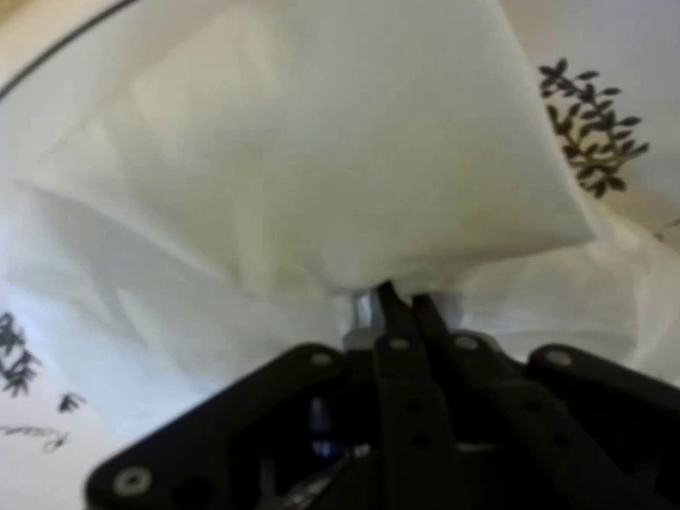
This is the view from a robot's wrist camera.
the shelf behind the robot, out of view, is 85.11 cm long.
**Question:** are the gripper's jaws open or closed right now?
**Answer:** the jaws look closed, with their tips pressed together.

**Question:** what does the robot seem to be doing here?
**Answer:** it seems to be gripping or folding a thin white cloth or paper on a patterned surface.

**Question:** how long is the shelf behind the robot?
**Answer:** 85.11 cm

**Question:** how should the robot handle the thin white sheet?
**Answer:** pinch it gently so it doesn't tear

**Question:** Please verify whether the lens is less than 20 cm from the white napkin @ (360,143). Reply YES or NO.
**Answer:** YES

